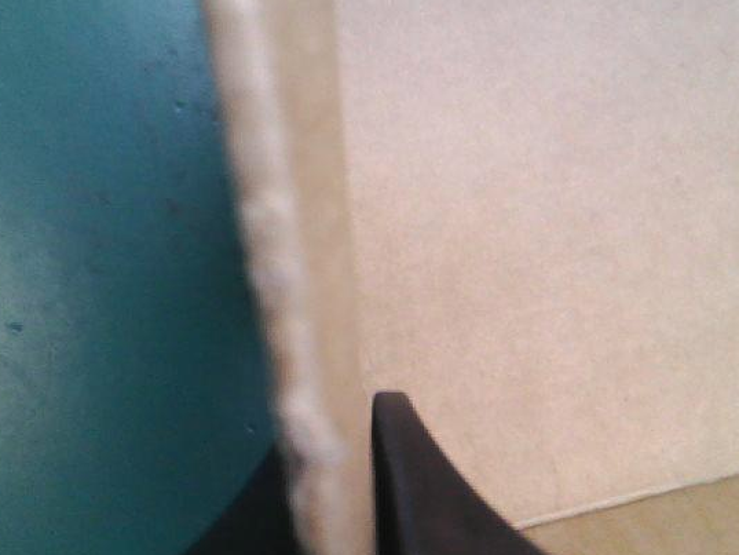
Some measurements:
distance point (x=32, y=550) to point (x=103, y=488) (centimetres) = 3
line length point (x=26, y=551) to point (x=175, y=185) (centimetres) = 12
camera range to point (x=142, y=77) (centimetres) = 17
